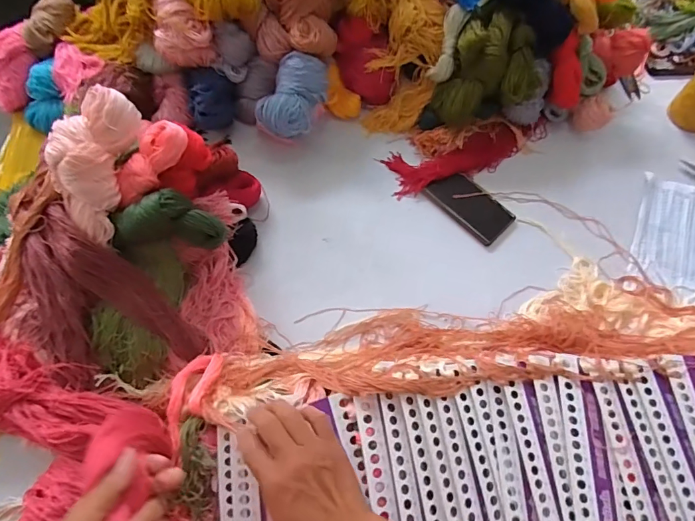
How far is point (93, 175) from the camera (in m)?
0.480
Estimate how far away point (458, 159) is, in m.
0.725
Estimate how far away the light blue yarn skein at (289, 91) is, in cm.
69.4
